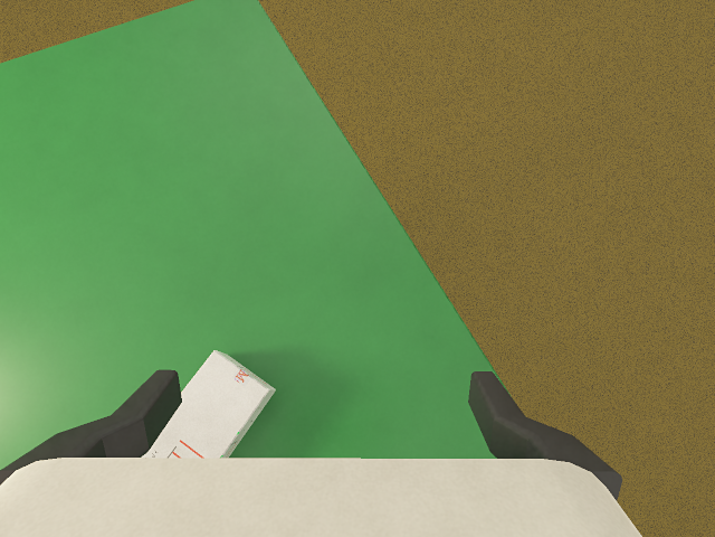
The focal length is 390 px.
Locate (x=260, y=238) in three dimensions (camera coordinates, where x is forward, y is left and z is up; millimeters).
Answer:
(299, 75, 23)

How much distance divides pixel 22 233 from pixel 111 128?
0.345 feet

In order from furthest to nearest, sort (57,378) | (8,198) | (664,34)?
(664,34) > (8,198) > (57,378)

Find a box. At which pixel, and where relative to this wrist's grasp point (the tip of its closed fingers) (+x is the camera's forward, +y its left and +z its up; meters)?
[213,411], offset (0.097, 0.074, -0.044)

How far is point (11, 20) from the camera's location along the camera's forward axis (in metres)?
1.448

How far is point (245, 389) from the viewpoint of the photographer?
23.5 centimetres

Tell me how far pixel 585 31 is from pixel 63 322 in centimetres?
209.7

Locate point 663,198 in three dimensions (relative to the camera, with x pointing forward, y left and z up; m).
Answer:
(1.427, -1.128, 0.258)

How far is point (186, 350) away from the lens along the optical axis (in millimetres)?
271

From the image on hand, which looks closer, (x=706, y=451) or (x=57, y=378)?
(x=57, y=378)

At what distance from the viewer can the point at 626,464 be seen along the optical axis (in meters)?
1.139

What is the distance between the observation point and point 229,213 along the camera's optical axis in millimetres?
304

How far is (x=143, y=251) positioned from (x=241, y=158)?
105mm

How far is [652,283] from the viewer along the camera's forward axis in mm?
1321

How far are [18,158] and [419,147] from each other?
1.267 metres

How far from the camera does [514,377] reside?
46.89 inches

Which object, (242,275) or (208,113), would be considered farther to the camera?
(208,113)

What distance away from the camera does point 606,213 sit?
1.391m
